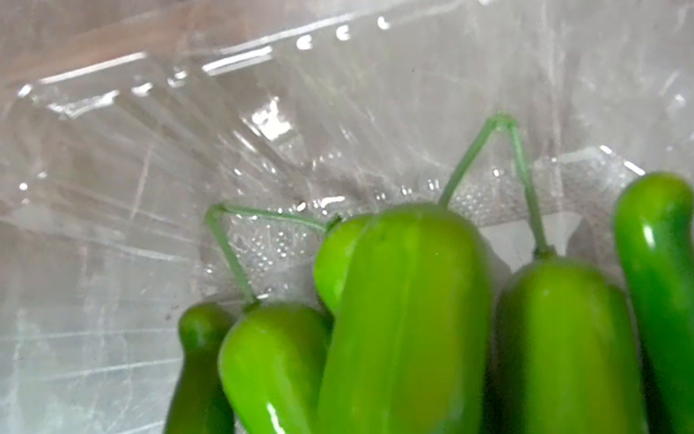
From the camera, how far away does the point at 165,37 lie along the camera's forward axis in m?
0.152

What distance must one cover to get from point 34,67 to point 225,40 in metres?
0.056

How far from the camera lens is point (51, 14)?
0.164m

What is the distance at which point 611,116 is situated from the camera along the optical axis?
0.119m

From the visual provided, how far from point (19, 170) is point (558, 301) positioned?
0.453 feet

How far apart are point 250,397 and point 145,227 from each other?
62 millimetres

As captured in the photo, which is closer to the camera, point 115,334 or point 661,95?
point 661,95

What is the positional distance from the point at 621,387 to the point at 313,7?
0.103 m

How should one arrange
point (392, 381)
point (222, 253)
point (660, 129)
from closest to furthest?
point (392, 381) → point (660, 129) → point (222, 253)

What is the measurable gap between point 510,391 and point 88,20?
13.8cm

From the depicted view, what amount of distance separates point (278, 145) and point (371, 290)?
66mm

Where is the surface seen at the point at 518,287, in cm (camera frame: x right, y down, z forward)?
(2.8, 1.1, 9.4)

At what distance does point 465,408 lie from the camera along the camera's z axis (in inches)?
3.00

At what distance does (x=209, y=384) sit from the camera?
0.366ft

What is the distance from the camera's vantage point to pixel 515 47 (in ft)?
0.417

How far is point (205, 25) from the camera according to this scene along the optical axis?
0.150 metres

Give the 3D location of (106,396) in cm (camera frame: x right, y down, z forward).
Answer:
(-5.5, 3.9, 14.2)

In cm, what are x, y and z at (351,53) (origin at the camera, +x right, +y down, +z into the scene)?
(0.1, -3.6, 13.8)

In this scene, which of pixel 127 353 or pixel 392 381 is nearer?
pixel 392 381

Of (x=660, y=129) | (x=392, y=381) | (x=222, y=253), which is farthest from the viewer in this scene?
(x=222, y=253)

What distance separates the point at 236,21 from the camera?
147 mm

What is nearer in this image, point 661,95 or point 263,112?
point 661,95

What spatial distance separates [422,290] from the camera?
0.080 meters
